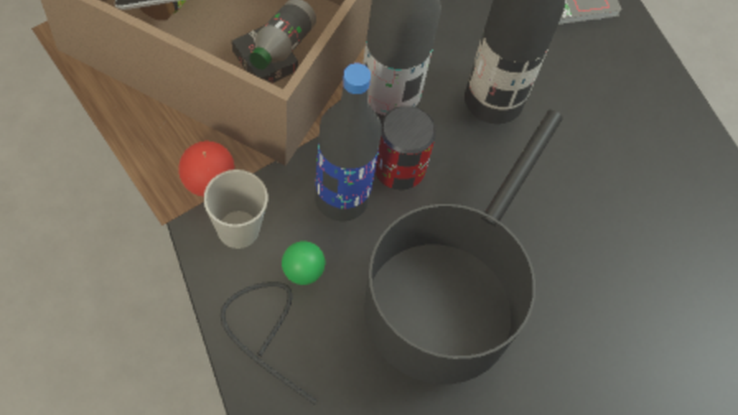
depth to the ball at (303, 262): 4 ft
the can at (404, 147) camera distance: 4 ft
the spot at (384, 94) distance from lens: 4 ft
measured depth of the spot at (66, 13): 4 ft
closer: the bottle at (348, 150) or the spot at (261, 41): the bottle at (348, 150)
range to the spot at (190, 330): 7 ft
the spot at (172, 167) camera distance: 4 ft
the spot at (285, 37) depth: 4 ft
